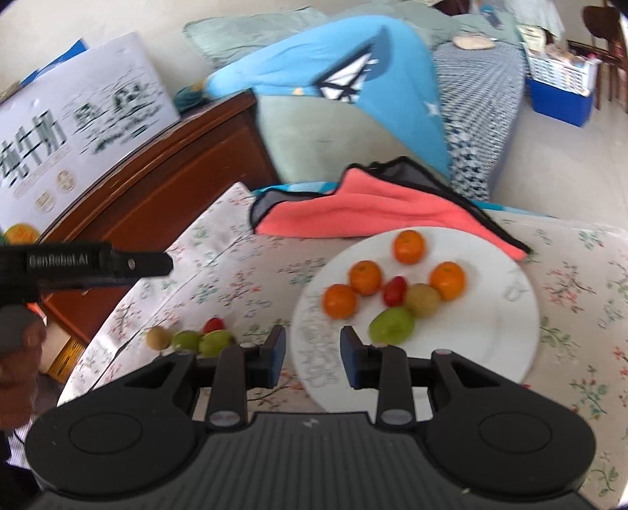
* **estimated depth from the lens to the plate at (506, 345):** 17.2 centimetres
